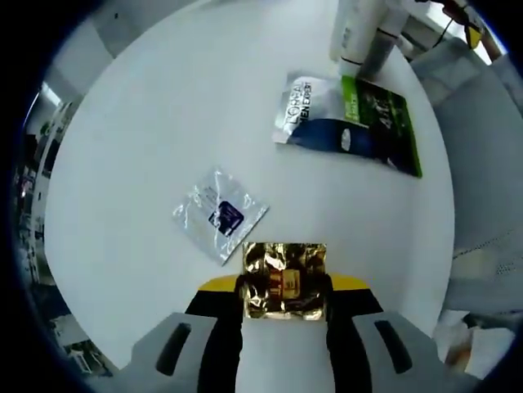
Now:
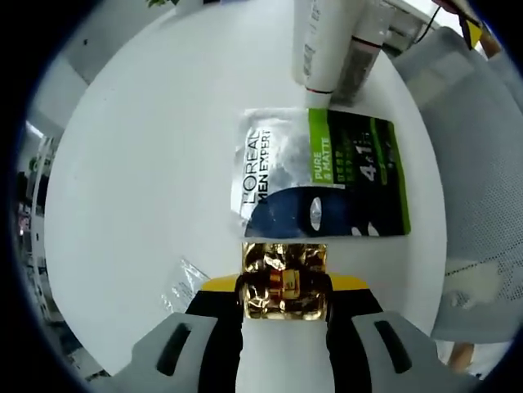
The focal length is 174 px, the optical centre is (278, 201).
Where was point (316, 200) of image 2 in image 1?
[346, 130]
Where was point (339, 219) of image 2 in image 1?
[364, 147]
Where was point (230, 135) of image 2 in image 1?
[279, 81]
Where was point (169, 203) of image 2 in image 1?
[216, 119]
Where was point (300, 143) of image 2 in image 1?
[334, 94]
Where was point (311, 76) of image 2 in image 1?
[348, 50]
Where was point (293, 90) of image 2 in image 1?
[329, 64]
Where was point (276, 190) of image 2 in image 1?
[315, 118]
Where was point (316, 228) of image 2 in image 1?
[346, 149]
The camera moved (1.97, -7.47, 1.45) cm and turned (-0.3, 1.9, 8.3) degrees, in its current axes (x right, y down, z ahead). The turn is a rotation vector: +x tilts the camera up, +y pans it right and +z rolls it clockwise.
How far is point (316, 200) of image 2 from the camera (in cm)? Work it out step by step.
In image 1: (346, 130)
Lens distortion: too large to triangulate
Depth ~ 13.1 cm
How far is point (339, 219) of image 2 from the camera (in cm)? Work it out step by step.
In image 1: (364, 147)
Lens distortion: too large to triangulate
Depth ~ 12.8 cm
